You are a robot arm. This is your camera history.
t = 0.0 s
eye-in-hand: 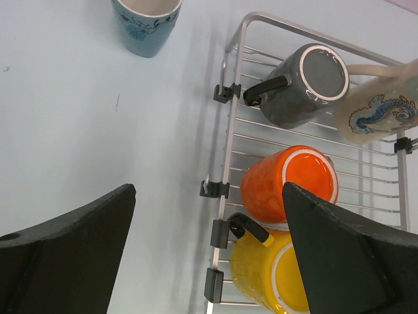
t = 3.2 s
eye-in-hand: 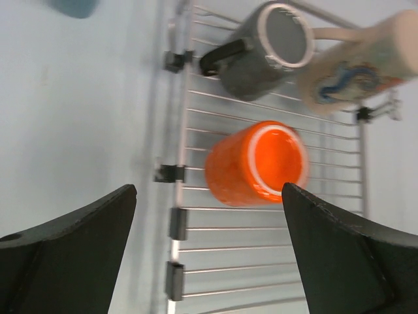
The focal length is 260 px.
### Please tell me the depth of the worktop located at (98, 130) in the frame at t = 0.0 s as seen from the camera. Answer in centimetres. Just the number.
34

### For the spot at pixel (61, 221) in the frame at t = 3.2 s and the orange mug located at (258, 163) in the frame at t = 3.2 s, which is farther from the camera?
orange mug located at (258, 163) in the frame at t = 3.2 s

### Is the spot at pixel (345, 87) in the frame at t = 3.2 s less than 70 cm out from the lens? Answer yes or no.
Yes.

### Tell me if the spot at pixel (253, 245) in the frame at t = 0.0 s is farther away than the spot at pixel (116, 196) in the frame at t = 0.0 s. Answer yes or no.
Yes.

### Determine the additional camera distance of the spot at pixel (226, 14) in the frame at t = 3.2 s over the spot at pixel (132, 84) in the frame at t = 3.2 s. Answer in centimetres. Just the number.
7

